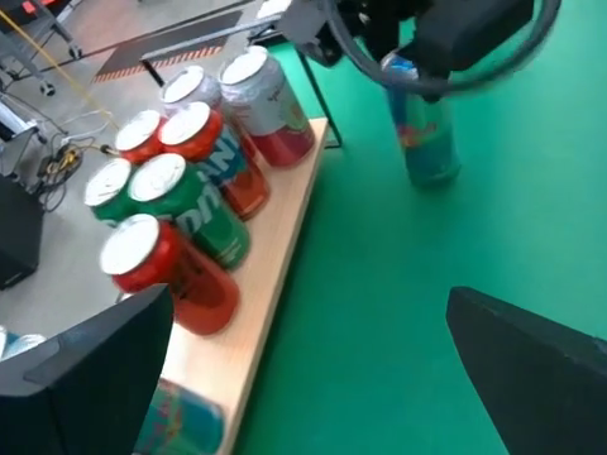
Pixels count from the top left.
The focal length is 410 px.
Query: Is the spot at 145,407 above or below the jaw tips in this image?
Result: The spot at 145,407 appears below the jaw tips in the image.
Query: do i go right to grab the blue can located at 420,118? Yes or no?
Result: yes
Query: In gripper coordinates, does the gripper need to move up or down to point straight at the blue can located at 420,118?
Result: To aim directly at the blue can located at 420,118, the end effector must shift, in its own frame, up.
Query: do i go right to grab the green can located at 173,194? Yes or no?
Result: no
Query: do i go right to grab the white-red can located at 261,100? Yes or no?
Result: no
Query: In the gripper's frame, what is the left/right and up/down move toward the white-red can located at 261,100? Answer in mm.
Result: Shift 24 mm to the left and 39 mm up.
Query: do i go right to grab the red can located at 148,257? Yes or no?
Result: no
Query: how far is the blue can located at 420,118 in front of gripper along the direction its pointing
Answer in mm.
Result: It's 273 mm.
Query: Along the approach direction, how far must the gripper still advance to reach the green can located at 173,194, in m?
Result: About 0.233 m along the axis.
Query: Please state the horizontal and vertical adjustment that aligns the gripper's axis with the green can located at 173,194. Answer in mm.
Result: The sideways and vertical offset from the gripper's axis to the green can located at 173,194 is 94 mm to the left and 32 mm down.
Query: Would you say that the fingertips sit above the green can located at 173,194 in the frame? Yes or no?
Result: No.
